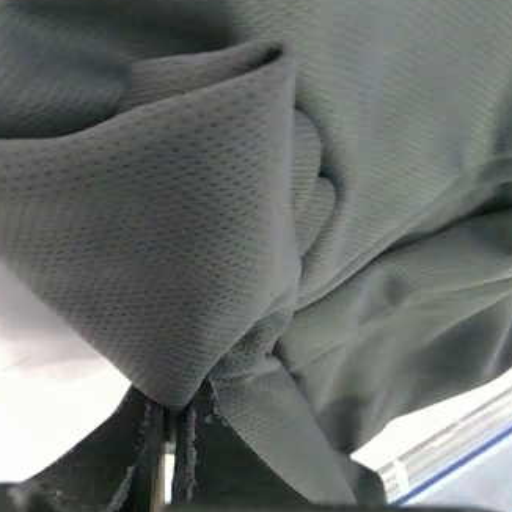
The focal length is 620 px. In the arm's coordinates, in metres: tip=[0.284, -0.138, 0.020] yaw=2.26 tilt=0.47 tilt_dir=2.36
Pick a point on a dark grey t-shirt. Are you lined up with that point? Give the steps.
Dark grey t-shirt: pixel (324, 170)
Spot straight below the gripper: (163, 349)
Offset right in the image ≈ 0.035 m
Offset up in the image ≈ 0.047 m
Image right, in the arm's axes = (cos(yaw), sin(yaw)) = (cos(2.26), sin(2.26)) = (-0.636, 0.772)
Image up, in the arm's axes = (-sin(yaw), cos(yaw)) = (-0.772, -0.636)
Move = offset right × image right + offset up × image up = 0.035 × (-0.636, 0.772) + 0.047 × (-0.772, -0.636) = (-0.059, -0.003) m
Goal = tip + move = (0.284, -0.138) + (-0.059, -0.003) = (0.225, -0.141) m
Distance to move = √((-0.059)² + (-0.003)²) = 0.059 m
Lined up (within 0.02 m)? 0.059 ≥ 0.02, so no
